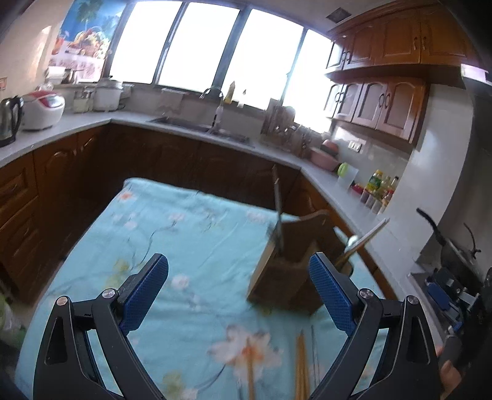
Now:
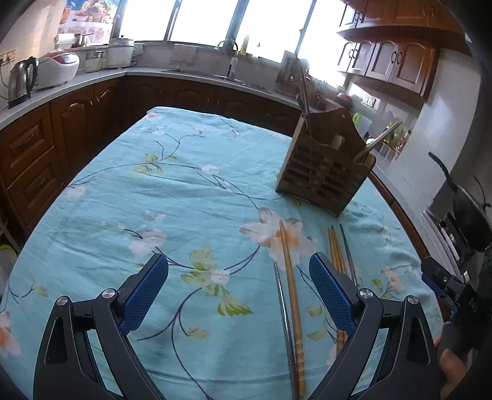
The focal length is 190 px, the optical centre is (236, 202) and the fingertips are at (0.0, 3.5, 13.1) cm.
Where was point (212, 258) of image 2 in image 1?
[182, 380]
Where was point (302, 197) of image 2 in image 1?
[273, 302]
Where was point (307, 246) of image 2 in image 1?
[272, 358]
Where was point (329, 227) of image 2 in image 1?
[298, 333]
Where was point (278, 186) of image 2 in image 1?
[248, 295]
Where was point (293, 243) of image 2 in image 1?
[258, 358]
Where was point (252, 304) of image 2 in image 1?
out of view
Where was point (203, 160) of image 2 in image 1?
[174, 267]
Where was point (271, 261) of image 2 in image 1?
[235, 379]
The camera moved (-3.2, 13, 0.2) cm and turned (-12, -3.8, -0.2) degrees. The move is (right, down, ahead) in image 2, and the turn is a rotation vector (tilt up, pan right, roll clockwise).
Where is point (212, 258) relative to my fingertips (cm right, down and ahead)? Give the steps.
In image 1: (182, 380)
Lens distortion: too large to triangulate
Depth by eye ≈ 20.2 cm
Right of the camera ≈ -2.6 cm
Down from the camera ≈ 6.3 cm
From the fingertips = (right, down, depth) - fingertips = (-2.6, 6.3, 20.2) - (0.0, 3.5, 13.1) = (-2.6, 2.8, 7.1) cm
Between the fingers? no
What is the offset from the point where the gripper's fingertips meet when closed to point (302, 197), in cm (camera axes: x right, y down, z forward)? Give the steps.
In image 1: (273, 302)
Lens distortion: too large to triangulate
Depth by eye ≈ 33.3 cm
Right of the camera ≈ 11.9 cm
Down from the camera ≈ -0.9 cm
From the fingertips = (right, down, depth) - fingertips = (11.9, -0.9, 33.3) - (0.0, 3.5, 13.1) = (11.9, -4.4, 20.2) cm
Between the fingers? no
